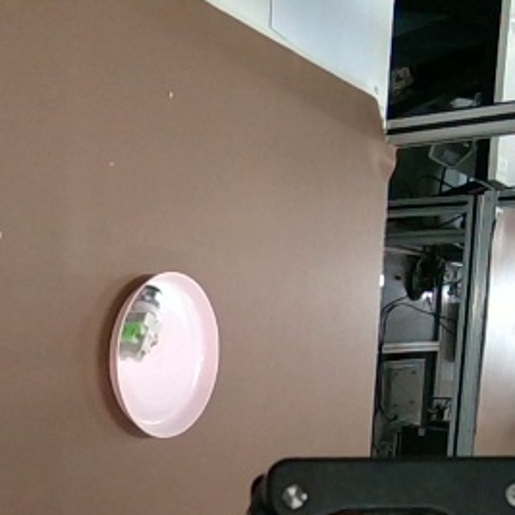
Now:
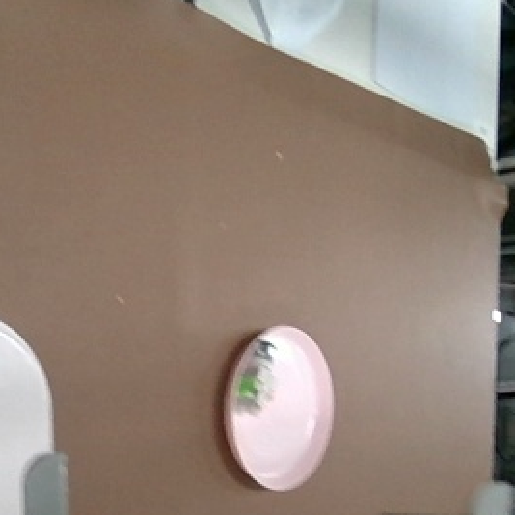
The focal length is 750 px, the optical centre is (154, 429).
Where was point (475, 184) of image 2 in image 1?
[366, 142]
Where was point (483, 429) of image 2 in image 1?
[364, 388]
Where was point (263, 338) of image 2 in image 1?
[151, 283]
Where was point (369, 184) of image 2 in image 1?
[262, 133]
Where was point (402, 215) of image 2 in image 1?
[294, 167]
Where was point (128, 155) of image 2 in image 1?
[10, 79]
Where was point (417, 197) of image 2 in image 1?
[309, 151]
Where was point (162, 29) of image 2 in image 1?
out of view
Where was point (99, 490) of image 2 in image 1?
out of view
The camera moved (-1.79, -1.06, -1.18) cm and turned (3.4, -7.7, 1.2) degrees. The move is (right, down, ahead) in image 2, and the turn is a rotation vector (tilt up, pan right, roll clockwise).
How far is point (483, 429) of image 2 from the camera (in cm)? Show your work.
Same point in image 1: (364, 388)
Lens distortion: small
Corrected for the turn = (364, 388) rotated by (-3.4, 7.7, -1.2) degrees = (477, 426)
Parallax in x = 477 - 483 = -6 px, too small to triangulate
Estimated depth ≈ 124.0 cm
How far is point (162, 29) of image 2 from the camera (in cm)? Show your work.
Same point in image 1: out of view, so can't triangulate
Estimated depth ≈ 70.1 cm
